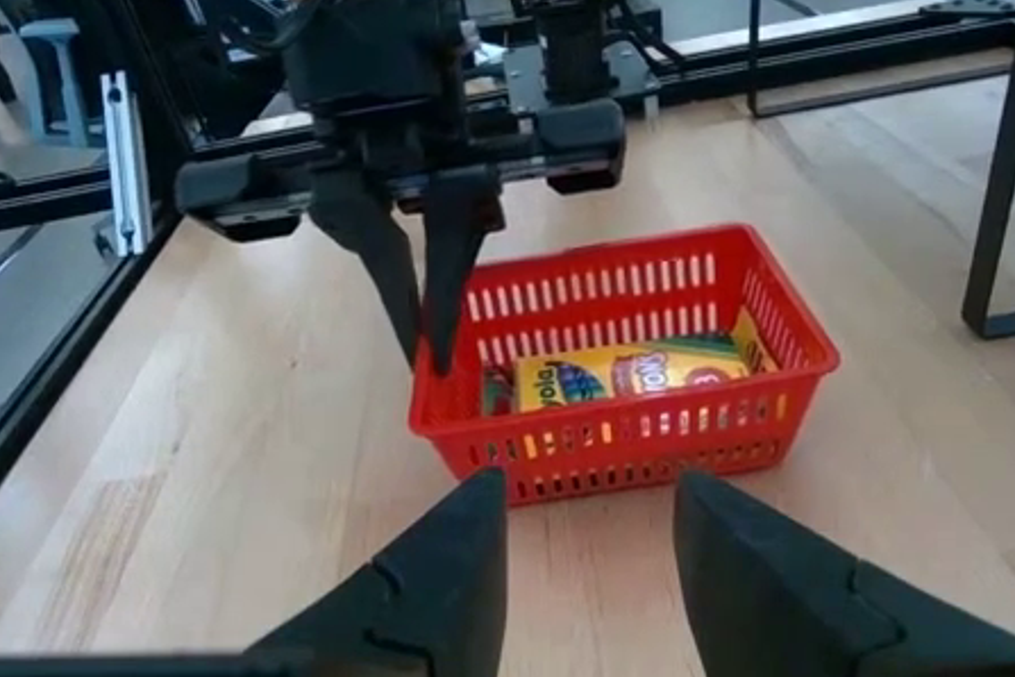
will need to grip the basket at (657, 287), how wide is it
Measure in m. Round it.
Around 0.15 meters, I'd say.
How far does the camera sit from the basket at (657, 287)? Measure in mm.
I'd say 348 millimeters.
